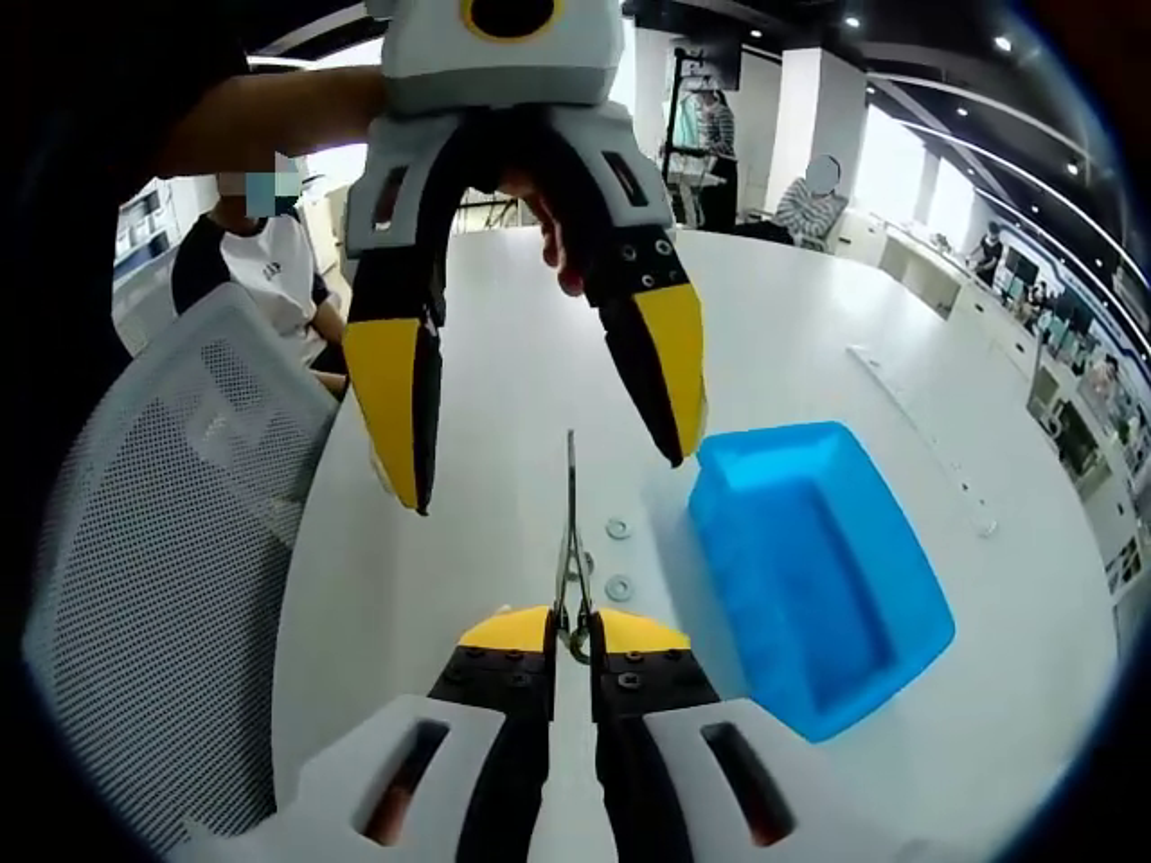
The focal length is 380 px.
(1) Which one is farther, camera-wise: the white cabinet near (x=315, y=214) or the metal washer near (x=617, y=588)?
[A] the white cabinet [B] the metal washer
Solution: A
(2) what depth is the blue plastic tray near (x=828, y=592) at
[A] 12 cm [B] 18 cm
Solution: B
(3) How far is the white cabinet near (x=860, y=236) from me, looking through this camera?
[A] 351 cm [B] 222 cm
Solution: B
